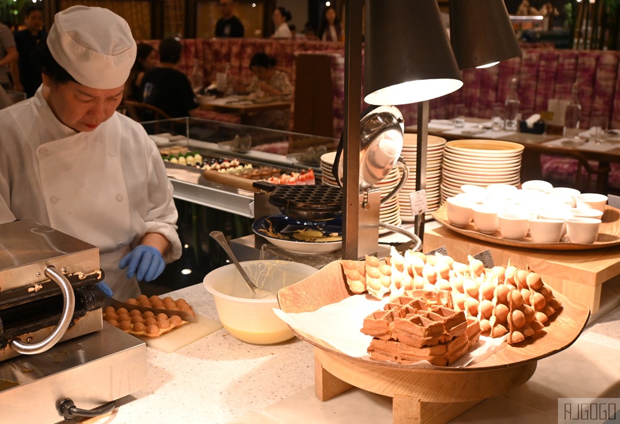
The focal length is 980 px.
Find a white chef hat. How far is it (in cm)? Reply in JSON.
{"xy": [93, 46], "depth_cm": 232.2}
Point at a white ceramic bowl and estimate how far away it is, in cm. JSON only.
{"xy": [253, 310], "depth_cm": 191.0}
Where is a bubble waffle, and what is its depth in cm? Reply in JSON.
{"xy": [148, 317], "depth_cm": 202.8}
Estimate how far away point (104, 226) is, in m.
2.574
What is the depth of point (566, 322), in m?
1.786
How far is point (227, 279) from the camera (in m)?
2.056
